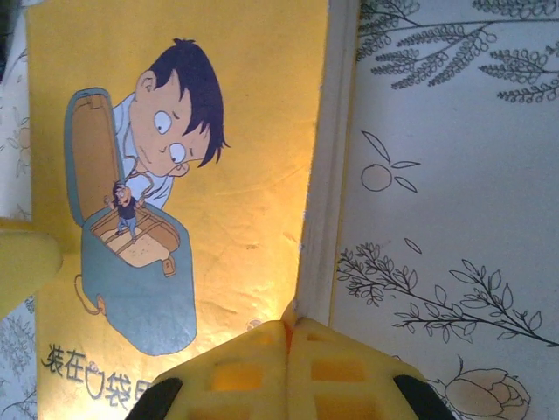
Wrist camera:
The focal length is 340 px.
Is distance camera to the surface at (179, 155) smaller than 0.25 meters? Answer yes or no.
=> yes
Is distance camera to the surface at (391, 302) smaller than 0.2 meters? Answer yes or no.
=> yes
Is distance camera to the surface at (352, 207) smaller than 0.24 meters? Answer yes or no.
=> yes
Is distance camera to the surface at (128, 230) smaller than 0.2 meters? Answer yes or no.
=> yes
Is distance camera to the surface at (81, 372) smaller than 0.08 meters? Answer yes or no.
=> no
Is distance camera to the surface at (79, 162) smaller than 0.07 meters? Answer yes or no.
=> no
